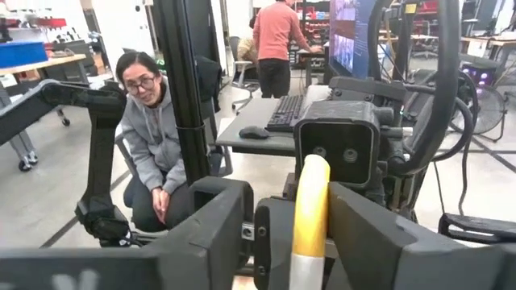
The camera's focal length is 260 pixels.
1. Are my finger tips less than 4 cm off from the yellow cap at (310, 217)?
yep
